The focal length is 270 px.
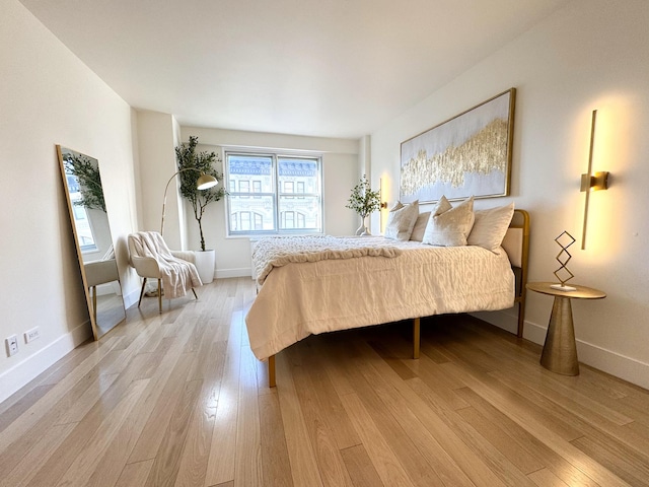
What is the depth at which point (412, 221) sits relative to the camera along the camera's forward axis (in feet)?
9.89

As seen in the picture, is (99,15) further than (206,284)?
No

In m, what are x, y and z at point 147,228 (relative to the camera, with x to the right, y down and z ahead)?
(-2.55, -0.21, 3.84)

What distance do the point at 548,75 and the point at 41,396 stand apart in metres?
3.99

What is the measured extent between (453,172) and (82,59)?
3.73 metres

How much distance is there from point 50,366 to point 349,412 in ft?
6.88

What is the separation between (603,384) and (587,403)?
318mm

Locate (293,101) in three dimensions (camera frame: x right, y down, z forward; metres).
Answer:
(-0.39, -1.76, 3.32)

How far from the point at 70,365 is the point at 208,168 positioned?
3.11 m

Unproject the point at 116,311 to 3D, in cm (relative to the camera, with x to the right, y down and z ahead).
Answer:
(-209, 69, 267)

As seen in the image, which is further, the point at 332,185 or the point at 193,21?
the point at 332,185

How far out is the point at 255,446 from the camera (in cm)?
119

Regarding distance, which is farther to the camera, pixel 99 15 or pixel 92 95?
pixel 92 95

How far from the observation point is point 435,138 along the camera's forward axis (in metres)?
3.12

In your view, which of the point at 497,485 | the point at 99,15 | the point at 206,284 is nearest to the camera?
the point at 497,485

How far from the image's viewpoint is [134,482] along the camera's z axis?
102 cm

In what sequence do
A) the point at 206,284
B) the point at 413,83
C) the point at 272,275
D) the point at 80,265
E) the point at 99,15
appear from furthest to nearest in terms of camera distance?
the point at 206,284 > the point at 413,83 > the point at 80,265 > the point at 99,15 > the point at 272,275

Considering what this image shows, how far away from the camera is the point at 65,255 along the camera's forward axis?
216 centimetres

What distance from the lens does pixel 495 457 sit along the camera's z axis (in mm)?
1120

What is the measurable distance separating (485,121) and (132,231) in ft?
13.8

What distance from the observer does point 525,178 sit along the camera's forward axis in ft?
7.20

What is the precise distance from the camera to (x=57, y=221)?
2.09 m

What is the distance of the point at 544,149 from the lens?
80.7 inches
